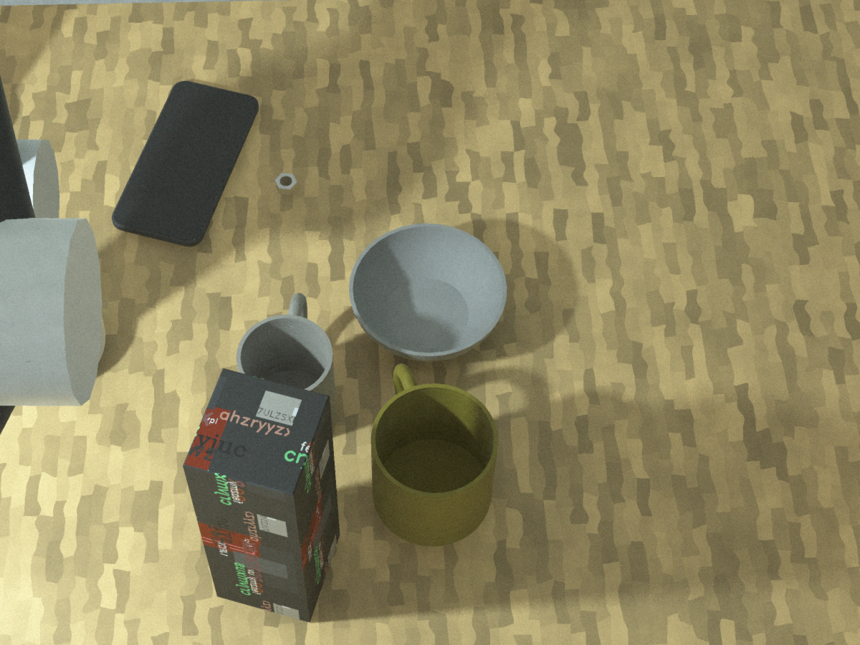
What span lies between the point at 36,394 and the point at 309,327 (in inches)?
19.77

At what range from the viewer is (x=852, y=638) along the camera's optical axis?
1.092 metres

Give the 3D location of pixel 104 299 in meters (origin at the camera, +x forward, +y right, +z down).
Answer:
(1.227, -0.258, -0.018)

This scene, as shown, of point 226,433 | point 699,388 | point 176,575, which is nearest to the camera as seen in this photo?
point 226,433

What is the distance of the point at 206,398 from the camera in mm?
1183

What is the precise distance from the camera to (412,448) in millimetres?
1159

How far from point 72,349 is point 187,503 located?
52.2cm

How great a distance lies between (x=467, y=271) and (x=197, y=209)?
229mm

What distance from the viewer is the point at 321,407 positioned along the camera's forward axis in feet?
3.090

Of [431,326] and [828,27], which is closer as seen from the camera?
[431,326]

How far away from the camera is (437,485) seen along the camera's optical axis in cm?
114.4

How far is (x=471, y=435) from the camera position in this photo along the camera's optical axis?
3.721ft

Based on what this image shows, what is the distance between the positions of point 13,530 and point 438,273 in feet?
1.250

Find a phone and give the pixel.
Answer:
(185, 163)

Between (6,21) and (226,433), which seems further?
(6,21)

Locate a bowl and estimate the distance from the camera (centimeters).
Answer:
(427, 292), 123.2 centimeters

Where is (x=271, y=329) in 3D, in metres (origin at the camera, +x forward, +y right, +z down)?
(1.136, -0.117, 0.005)

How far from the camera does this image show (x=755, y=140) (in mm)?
1324

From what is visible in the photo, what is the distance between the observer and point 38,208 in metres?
1.017
